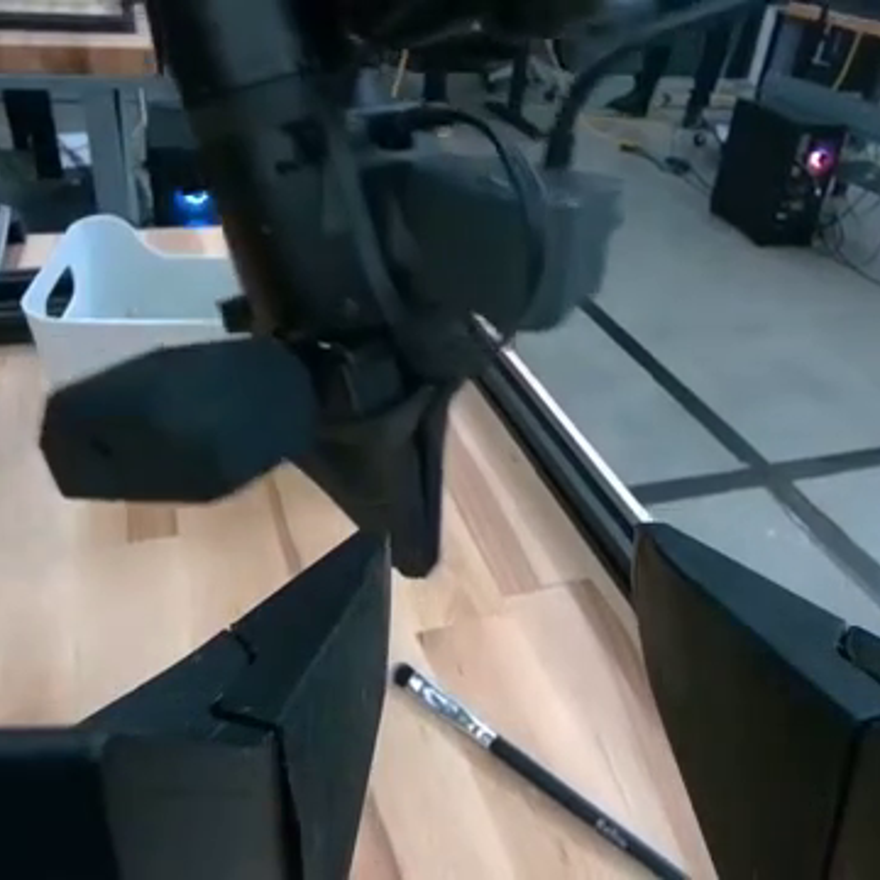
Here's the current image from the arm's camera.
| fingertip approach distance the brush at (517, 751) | 0.132 meters. |
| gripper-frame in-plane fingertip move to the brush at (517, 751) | Right 0.011 meters / down 0.150 meters. |
